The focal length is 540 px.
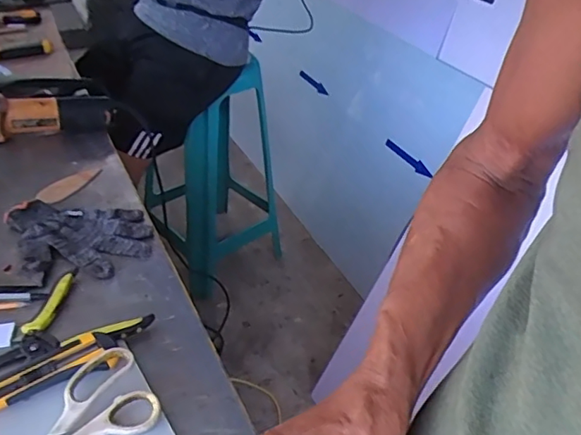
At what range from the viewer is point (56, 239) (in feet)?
2.308

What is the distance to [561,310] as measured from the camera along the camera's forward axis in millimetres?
254

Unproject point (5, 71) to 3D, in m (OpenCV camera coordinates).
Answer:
(-0.560, -0.287, 1.054)

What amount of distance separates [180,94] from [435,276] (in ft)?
3.465

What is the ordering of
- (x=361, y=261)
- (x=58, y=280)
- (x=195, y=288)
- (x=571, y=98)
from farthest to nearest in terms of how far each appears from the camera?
(x=361, y=261) → (x=195, y=288) → (x=58, y=280) → (x=571, y=98)

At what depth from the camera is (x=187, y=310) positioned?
2.095 ft

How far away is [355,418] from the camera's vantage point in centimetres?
26.8

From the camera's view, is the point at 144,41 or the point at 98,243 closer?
the point at 98,243

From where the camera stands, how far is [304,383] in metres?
1.458

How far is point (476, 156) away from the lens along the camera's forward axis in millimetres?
410

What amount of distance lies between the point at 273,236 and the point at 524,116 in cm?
151.4

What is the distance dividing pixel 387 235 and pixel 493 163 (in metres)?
1.637

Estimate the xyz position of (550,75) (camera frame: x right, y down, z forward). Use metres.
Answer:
(0.148, -0.081, 0.309)

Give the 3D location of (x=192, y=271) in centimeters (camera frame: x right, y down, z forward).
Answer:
(-29.4, 16.1, 161.0)

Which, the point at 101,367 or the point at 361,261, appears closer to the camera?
the point at 101,367

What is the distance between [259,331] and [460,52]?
3.146ft

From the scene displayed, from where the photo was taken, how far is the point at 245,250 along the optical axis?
1.762 m

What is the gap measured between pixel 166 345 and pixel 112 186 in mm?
331

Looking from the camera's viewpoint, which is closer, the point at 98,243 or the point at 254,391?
the point at 98,243

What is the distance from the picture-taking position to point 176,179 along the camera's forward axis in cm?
188.7

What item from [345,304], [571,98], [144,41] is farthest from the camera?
[345,304]

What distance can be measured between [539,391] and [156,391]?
405 millimetres

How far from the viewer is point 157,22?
1.239 m
